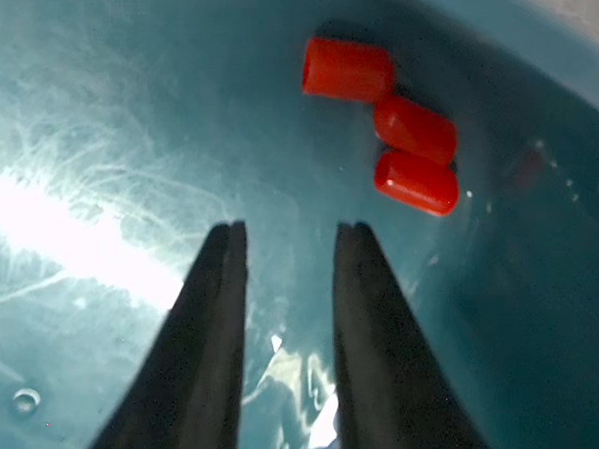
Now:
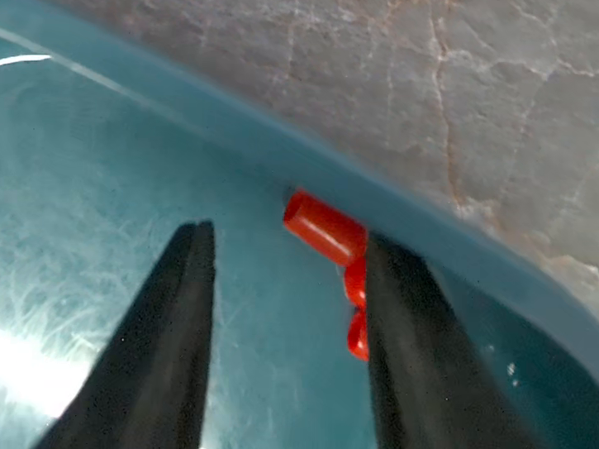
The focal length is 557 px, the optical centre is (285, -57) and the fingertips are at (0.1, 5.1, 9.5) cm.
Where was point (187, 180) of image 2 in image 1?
[202, 14]
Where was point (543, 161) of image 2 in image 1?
[596, 0]
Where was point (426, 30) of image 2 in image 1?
out of view
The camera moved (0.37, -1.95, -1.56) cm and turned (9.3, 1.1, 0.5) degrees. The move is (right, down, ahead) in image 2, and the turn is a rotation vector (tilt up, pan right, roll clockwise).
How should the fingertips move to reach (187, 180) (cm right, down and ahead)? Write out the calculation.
Match in image 1: (202, 14)
Lens distortion: small, but non-square pixels can throw off triangulation
Depth by eye ≈ 12.9 cm
Right of the camera ≈ -2.3 cm
Down from the camera ≈ 5.1 cm
From the fingertips = (right, down, depth) - fingertips = (-2.3, 5.1, 12.9) - (0.1, 5.1, 9.5) = (-2.4, 0.0, 3.4) cm
Between the fingers? no
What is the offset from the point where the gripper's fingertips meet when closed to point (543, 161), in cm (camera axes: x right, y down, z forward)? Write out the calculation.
Match in image 1: (596, 0)
Lens distortion: small, but non-square pixels can throw off triangulation
Depth by eye ≈ 14.2 cm
Right of the camera ≈ 6.6 cm
Down from the camera ≈ 5.2 cm
From the fingertips = (right, down, depth) - fingertips = (6.6, 5.2, 14.2) - (0.1, 5.1, 9.5) = (6.5, 0.1, 4.7) cm
Between the fingers? no
